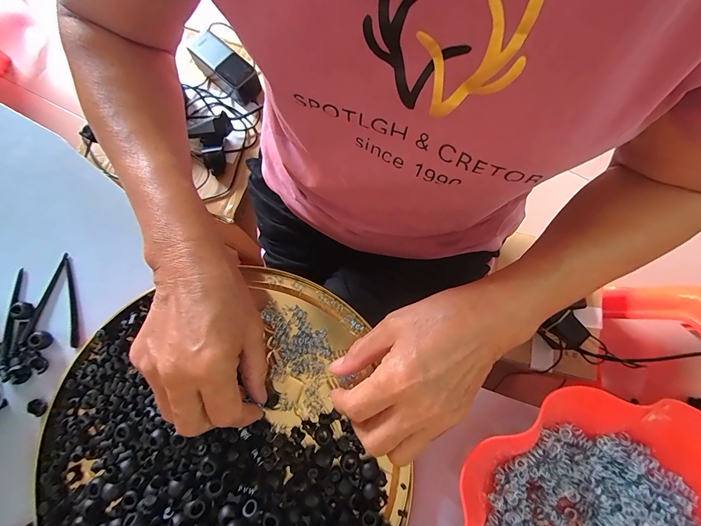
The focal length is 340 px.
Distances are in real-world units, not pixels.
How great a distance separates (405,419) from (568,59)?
217 millimetres

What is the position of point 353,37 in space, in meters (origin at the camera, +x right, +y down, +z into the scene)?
(0.002, -0.117, 0.179)

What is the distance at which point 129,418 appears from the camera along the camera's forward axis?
11.21 inches

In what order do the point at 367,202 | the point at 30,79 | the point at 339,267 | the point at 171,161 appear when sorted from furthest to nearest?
the point at 30,79
the point at 339,267
the point at 367,202
the point at 171,161

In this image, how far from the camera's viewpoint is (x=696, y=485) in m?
0.238

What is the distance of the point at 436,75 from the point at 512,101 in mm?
43

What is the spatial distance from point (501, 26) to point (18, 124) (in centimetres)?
44.4

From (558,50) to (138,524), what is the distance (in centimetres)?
39.7

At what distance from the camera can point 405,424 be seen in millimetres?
224

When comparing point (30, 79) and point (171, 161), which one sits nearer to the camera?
point (171, 161)

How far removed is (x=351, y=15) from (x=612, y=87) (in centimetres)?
13.0

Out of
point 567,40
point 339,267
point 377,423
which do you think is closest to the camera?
point 567,40

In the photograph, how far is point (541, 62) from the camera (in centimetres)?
16.3

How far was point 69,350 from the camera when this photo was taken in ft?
0.985

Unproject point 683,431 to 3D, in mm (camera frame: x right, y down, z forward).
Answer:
(233, 118, 240)

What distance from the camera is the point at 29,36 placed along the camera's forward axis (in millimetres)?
1175

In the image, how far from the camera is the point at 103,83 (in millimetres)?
255

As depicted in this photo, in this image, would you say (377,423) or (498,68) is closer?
(498,68)

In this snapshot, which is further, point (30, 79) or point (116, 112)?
point (30, 79)

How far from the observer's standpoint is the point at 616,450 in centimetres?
25.2

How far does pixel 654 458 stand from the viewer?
25.1 centimetres

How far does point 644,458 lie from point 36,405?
18.99 inches

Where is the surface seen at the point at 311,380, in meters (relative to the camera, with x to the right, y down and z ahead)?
(-0.034, 0.102, 0.298)
